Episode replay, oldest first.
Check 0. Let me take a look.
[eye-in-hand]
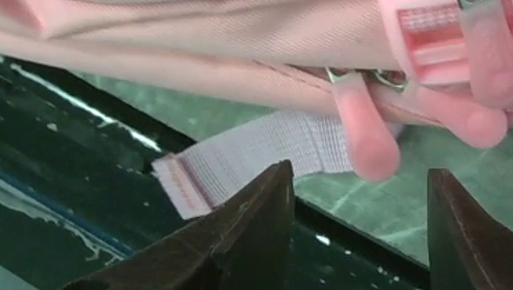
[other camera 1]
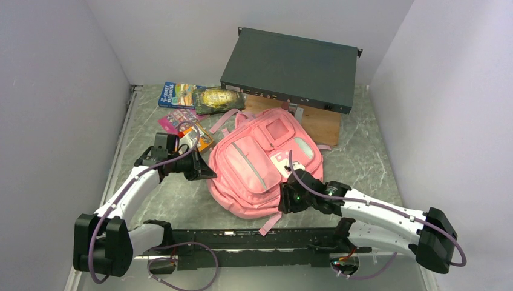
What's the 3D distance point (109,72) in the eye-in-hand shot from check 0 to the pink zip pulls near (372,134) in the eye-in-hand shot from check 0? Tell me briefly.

Around 7.9cm, point to point.

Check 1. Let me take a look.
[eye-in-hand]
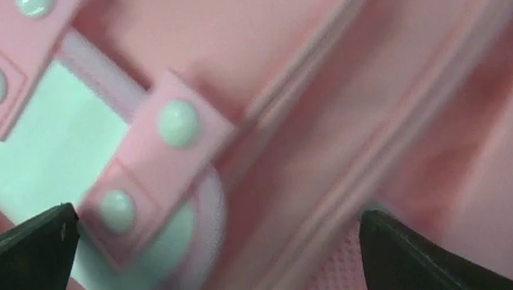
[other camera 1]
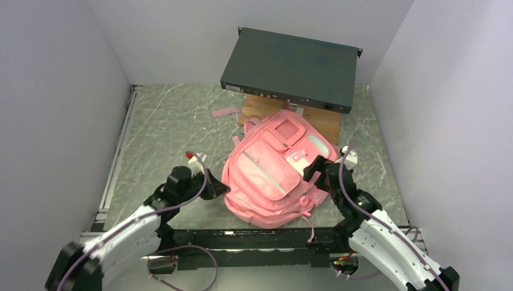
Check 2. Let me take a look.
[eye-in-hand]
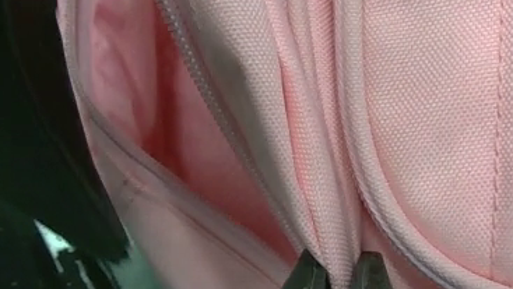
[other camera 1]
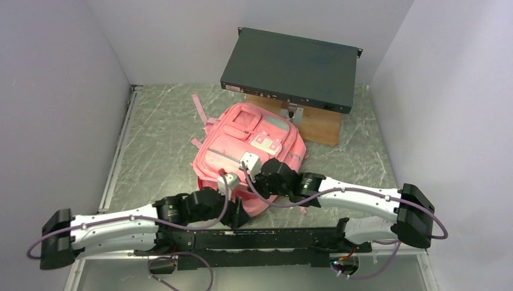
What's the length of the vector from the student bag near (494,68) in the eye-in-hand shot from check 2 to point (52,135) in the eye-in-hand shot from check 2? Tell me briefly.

~10.4cm

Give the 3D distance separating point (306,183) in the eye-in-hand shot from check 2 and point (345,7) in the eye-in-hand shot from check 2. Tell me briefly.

approx 3.9cm

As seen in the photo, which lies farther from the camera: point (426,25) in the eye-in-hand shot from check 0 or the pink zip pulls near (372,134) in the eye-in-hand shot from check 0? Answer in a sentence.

The pink zip pulls near (372,134) in the eye-in-hand shot from check 0, it's more distant.

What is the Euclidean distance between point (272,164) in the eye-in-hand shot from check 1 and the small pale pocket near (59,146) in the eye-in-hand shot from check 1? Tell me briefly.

Close to 6.4cm.

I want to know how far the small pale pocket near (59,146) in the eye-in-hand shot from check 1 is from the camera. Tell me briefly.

Approximately 14.9cm.

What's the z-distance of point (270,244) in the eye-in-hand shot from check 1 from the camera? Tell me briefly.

Roughly 14.3cm from the viewpoint.

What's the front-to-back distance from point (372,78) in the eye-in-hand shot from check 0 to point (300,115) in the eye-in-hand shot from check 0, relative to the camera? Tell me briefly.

4.1cm behind.

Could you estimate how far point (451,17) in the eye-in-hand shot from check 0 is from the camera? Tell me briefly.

Roughly 12.3cm.

